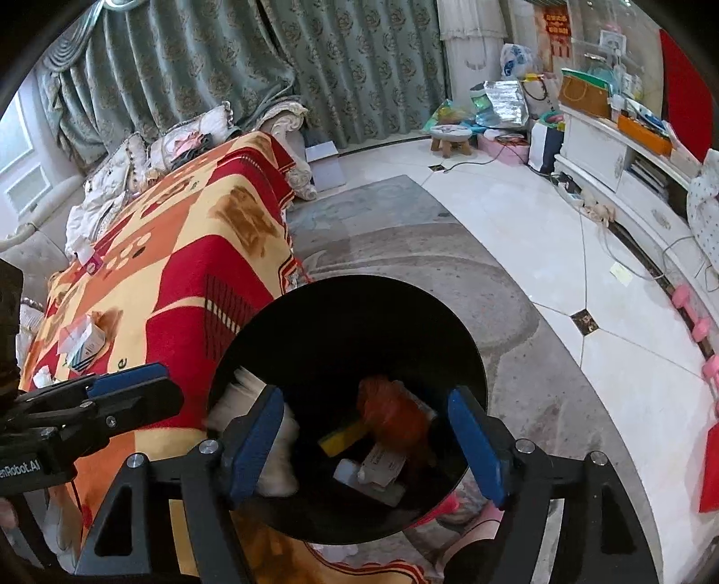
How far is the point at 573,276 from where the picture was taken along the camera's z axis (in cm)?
74.7

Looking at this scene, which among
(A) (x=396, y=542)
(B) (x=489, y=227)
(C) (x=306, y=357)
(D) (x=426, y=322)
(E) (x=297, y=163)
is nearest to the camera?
(D) (x=426, y=322)

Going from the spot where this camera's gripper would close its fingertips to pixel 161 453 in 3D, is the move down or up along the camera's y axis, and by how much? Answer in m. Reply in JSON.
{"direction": "down", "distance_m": 0.063}

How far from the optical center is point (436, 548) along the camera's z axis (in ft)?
1.356

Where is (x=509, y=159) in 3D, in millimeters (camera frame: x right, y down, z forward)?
(857, -927, 1249)

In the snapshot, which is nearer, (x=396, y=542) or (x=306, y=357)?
(x=306, y=357)

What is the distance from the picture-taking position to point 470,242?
91.3 cm

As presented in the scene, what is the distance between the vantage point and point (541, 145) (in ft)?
3.505

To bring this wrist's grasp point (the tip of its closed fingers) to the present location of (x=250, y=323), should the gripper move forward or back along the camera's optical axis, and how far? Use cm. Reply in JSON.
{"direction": "forward", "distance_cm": 9.0}

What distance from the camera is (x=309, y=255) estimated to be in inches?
40.28

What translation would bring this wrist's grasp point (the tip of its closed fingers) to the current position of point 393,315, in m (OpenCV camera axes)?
(0.027, -0.040, 0.114)

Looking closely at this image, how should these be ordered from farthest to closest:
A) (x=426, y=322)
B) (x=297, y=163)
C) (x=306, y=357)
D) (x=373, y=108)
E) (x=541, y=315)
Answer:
(x=373, y=108) > (x=297, y=163) > (x=541, y=315) > (x=306, y=357) > (x=426, y=322)

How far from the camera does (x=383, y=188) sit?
125.3cm

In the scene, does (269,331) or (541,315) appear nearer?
(269,331)

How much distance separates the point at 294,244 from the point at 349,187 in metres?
0.495

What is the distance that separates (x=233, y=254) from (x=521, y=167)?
1.620 m

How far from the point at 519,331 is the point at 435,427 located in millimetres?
526

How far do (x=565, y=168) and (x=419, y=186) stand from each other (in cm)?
82.3

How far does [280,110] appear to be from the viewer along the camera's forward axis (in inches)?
36.47

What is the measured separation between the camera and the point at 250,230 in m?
0.424

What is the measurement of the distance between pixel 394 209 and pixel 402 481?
1072 mm

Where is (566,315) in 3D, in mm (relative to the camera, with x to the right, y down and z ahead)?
(615, -11, 667)

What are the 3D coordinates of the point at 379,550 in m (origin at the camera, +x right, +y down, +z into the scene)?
(0.038, 0.485, 0.430)

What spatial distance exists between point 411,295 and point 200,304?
204 millimetres

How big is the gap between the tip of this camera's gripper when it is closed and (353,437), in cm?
21.9

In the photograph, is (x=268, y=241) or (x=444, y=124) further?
(x=444, y=124)

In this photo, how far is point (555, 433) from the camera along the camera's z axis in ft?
1.621
